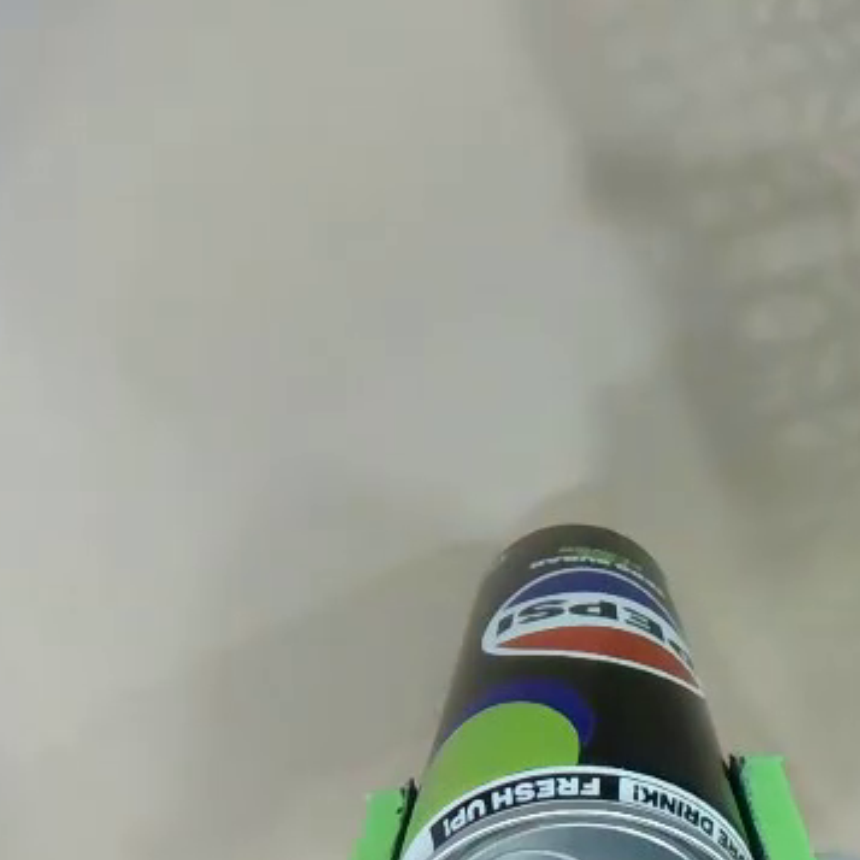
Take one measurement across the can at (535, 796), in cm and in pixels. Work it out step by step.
Physical size ≈ 4.8 cm
Edge pixels: (417, 796), (733, 796)
Apparent size = 733 − 417 = 316 px
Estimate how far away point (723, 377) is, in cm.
25.0
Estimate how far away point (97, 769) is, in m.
0.30
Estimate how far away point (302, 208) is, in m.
0.24
